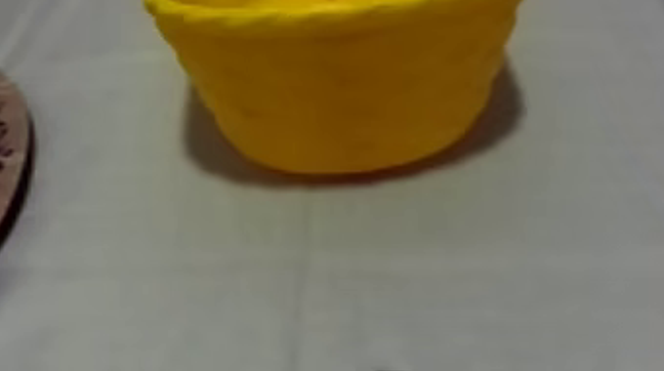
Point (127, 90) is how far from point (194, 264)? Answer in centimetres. Between point (194, 264) and point (127, 90), the distance is 15.6 centimetres.
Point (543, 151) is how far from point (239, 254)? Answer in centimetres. Between point (239, 254) and point (543, 151), the distance is 16.1 centimetres.
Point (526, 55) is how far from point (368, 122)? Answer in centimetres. Between point (368, 122) and point (526, 55), the distance is 14.8 centimetres.
